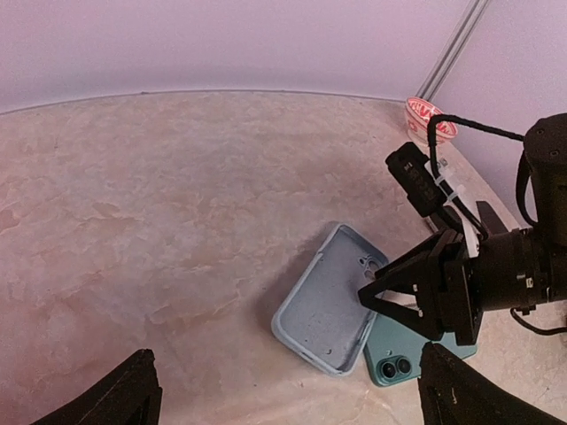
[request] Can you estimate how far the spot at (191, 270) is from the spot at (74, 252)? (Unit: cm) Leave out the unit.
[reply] 10.6
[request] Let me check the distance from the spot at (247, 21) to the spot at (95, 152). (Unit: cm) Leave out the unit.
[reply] 28.4
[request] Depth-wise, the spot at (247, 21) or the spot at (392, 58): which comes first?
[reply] spot at (247, 21)
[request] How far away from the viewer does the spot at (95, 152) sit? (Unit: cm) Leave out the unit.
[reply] 30.0
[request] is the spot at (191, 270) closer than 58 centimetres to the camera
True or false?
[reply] True.
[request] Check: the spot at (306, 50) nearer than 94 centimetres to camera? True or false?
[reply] True.
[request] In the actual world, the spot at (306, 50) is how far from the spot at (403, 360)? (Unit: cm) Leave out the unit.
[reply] 48.1
